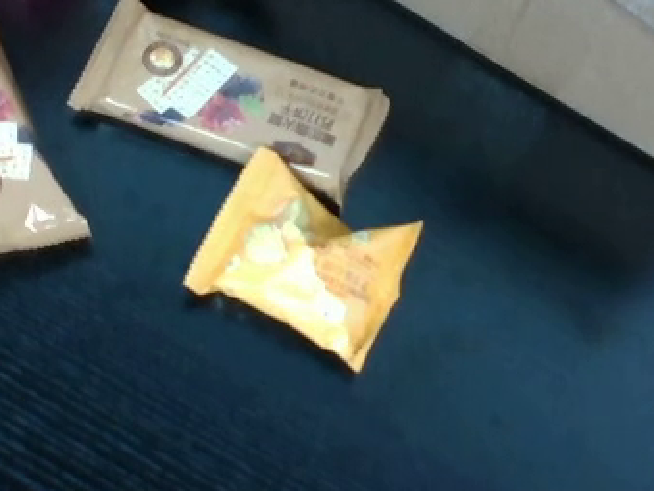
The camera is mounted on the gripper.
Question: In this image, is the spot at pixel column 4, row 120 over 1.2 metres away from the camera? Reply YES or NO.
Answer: NO.

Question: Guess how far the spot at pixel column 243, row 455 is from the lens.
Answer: 0.501 metres.

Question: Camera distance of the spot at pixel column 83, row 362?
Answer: 0.503 metres.

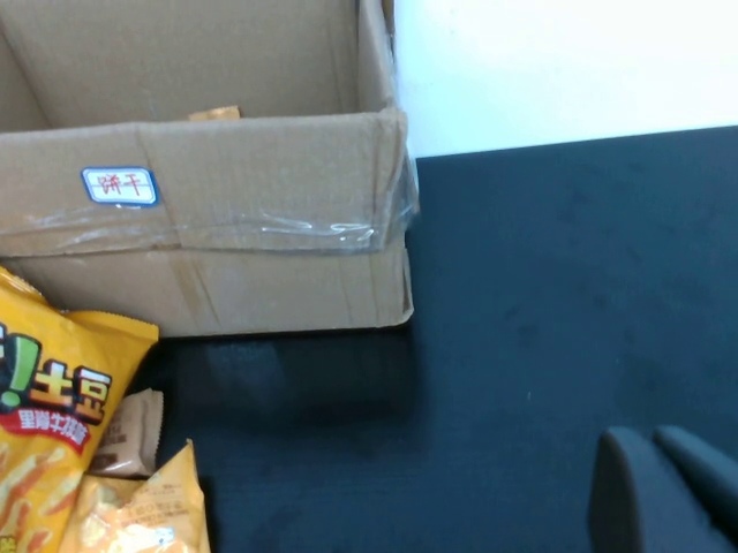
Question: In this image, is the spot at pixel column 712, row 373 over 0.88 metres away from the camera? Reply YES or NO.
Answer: NO.

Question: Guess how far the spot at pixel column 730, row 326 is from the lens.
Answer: 0.491 metres.

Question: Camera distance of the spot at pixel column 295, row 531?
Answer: 0.417 metres.

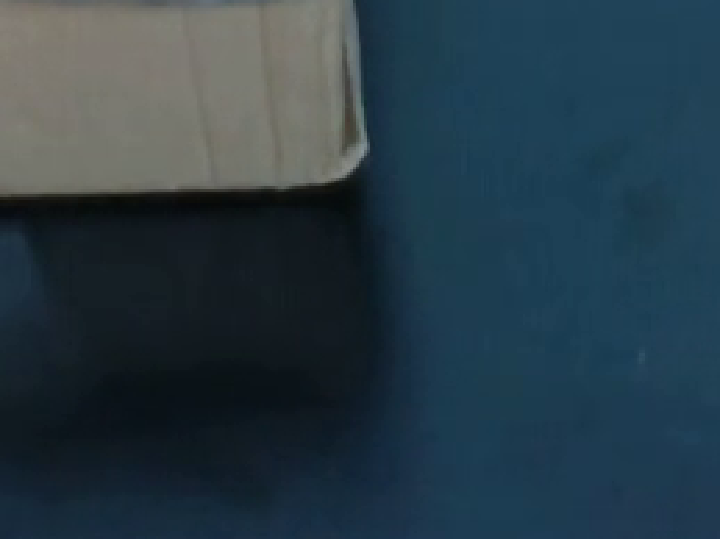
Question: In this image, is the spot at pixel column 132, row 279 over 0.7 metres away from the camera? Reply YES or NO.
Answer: NO.

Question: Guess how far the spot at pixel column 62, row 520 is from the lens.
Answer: 0.443 metres.

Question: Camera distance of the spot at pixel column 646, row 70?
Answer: 0.533 metres.

